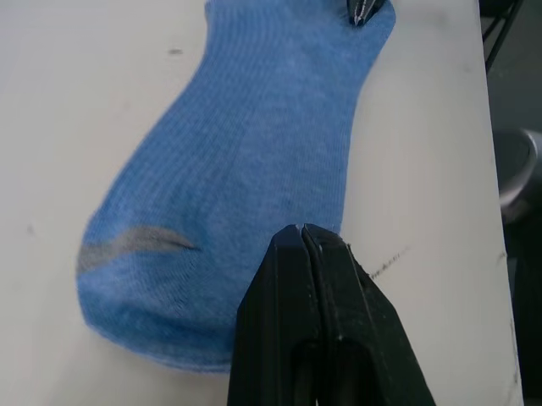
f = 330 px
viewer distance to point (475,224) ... 5.1 in
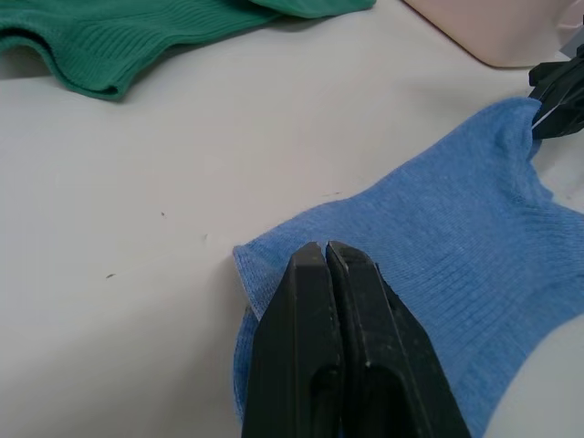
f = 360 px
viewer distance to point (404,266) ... 5.0 in
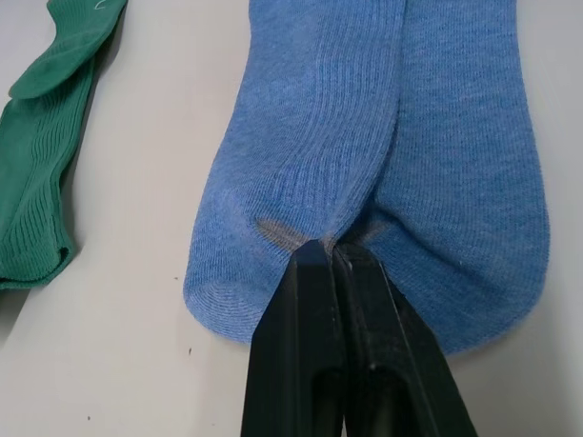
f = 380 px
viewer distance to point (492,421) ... 3.4 in
